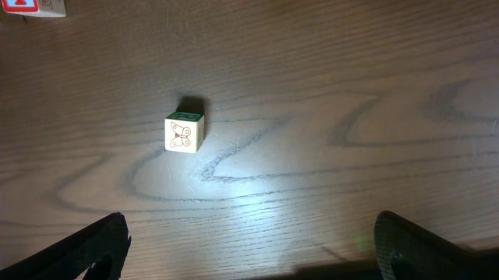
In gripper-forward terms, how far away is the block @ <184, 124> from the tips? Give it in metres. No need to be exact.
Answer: 0.14
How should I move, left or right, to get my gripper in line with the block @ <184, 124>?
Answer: left
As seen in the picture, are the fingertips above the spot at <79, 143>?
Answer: no
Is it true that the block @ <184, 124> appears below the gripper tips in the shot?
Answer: no
